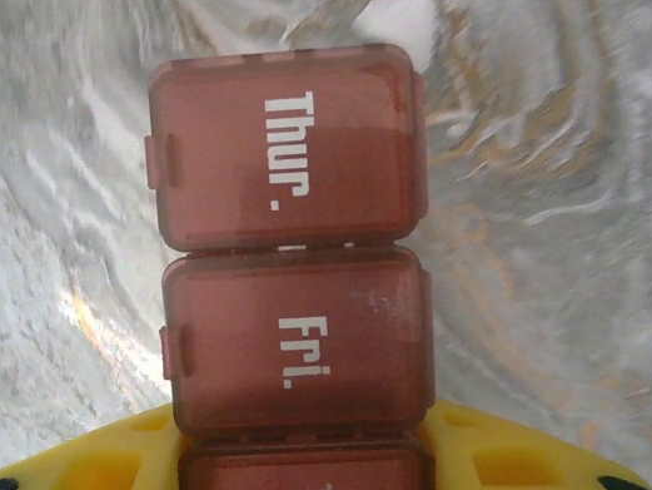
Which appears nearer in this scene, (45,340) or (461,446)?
(461,446)

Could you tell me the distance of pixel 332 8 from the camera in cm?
12.1

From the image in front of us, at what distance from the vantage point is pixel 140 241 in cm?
12.7

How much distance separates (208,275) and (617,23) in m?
0.110

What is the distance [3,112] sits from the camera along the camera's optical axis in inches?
5.11

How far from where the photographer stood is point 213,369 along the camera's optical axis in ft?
0.237

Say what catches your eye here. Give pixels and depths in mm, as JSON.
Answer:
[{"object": "desk", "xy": [24, 189], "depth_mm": 130}, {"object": "containers", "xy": [289, 265], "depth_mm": 71}]

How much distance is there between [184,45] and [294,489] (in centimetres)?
10.7

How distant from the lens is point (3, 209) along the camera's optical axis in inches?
5.15

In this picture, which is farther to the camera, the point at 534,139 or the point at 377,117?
the point at 534,139

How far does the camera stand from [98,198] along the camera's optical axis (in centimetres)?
12.8

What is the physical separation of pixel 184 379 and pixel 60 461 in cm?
2.0

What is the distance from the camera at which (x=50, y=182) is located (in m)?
0.129

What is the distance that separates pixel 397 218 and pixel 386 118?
14 mm

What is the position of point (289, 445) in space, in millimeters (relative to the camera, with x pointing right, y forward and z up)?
(-5, 73, -30)

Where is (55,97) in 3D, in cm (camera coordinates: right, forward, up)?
(-7.4, 12.8, 4.0)

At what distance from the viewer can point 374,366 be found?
0.235ft
